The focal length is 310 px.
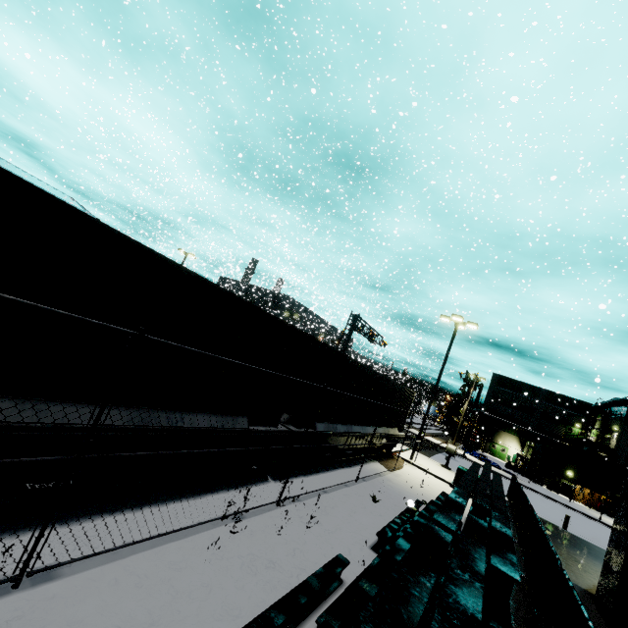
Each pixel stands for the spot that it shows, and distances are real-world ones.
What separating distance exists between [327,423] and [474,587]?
843 centimetres

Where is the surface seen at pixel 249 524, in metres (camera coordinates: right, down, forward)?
(-1.34, 4.39, 6.55)

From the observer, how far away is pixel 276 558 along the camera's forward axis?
19.1 feet

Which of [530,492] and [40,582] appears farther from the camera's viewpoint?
[530,492]

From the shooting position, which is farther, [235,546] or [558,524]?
[558,524]

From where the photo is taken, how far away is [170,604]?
409cm

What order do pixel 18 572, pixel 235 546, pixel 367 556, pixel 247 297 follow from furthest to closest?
pixel 247 297, pixel 367 556, pixel 235 546, pixel 18 572

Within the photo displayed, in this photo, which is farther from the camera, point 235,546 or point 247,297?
point 247,297

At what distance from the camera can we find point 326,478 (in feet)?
35.3

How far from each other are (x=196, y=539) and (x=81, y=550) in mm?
1809

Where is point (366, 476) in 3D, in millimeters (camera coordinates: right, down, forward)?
(2134, 6602, 12766)

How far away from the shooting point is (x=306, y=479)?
389 inches

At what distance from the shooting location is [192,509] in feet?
19.8

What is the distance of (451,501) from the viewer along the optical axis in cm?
481

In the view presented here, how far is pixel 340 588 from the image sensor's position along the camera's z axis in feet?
19.0

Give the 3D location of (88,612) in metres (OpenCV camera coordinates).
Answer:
(-2.58, 3.43, 3.60)

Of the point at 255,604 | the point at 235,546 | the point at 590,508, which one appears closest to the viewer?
the point at 255,604

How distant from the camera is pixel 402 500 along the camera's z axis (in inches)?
477

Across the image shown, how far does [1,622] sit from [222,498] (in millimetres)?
3905

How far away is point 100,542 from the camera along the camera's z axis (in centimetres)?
448

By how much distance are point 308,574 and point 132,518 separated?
10.7ft

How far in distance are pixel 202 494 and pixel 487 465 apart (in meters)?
10.9

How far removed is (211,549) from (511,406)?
6837 centimetres
